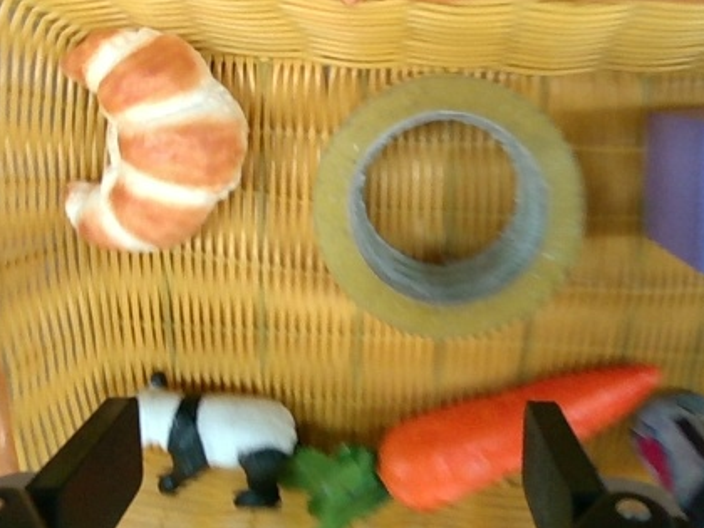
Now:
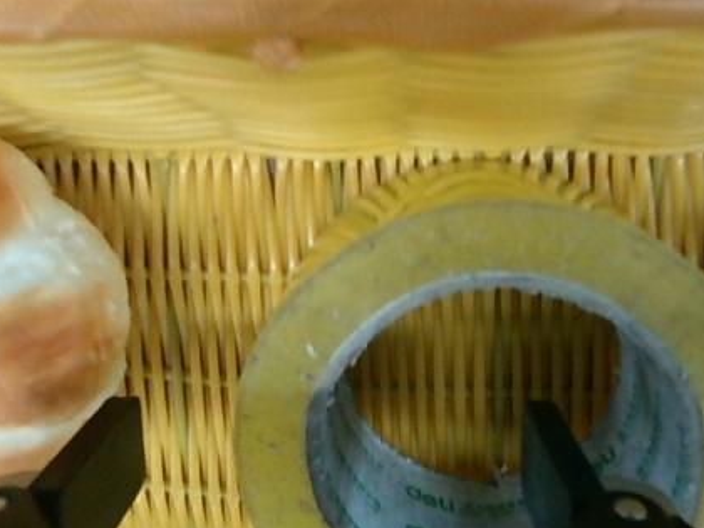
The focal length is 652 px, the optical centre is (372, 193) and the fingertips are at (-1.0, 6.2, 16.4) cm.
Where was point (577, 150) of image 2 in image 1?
[499, 71]
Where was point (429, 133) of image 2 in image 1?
[418, 54]
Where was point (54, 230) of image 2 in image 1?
[215, 90]
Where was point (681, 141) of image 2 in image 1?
[556, 67]
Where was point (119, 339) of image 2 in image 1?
[244, 154]
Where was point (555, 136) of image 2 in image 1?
[487, 60]
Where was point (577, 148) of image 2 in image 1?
[499, 69]
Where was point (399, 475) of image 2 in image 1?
[390, 252]
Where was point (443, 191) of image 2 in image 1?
[424, 82]
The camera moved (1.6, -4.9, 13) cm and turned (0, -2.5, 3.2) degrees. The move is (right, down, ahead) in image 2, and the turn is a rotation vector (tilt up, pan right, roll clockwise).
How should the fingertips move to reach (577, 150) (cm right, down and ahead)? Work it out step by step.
In image 1: (499, 71)
Lens distortion: small
With the camera's turn undone = (499, 71) rotated by (0, 2.5, -3.2) degrees = (522, 62)
Parallax in y = 62 − 150 = -88 px
Pixels from centre = 62 − 193 = -131 px
Depth = (focal length × move down − pixels from centre × move ahead) ÷ parallax = (652 × (-4.9) − (-131) × 13) ÷ (-88) = (-3194.8 − (-1703)) ÷ (-88) = -1491.8 ÷ (-88) = 17.0 cm
Right of the camera = (x − centre x) × depth ÷ focal length = (577 − 372) × 17.0 ÷ 652 = 5.3 cm
Down from the camera = (y − centre y) × depth ÷ focal length = (150 − 193) × 17.0 ÷ 652 = -1.1 cm
From the fingertips = (right, down, depth) − fingertips = (5.3, -1.1, 17.0) − (-1.0, 6.2, 16.4) = (6.3, -7.3, 0.6) cm
If I closed now, would that point be between the fingertips? no
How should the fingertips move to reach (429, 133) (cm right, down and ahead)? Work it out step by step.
In image 1: (418, 54)
Lens distortion: small
With the camera's turn undone = (418, 54) rotated by (0, 2.5, -3.2) degrees = (439, 50)
Parallax in y = 50 − 133 = -83 px
Pixels from centre = 50 − 193 = -143 px
Depth = (focal length × move down − pixels from centre × move ahead) ÷ parallax = (652 × (-4.9) − (-143) × 13) ÷ (-83) = (-3194.8 − (-1859)) ÷ (-83) = -1335.8 ÷ (-83) = 16.1 cm
Right of the camera = (x − centre x) × depth ÷ focal length = (429 − 372) × 16.1 ÷ 652 = 1.4 cm
Down from the camera = (y − centre y) × depth ÷ focal length = (133 − 193) × 16.1 ÷ 652 = -1.5 cm
From the fingertips = (right, down, depth) − fingertips = (1.4, -1.5, 16.1) − (-1.0, 6.2, 16.4) = (2.4, -7.7, -0.3) cm
If I closed now, would that point be between the fingertips? no
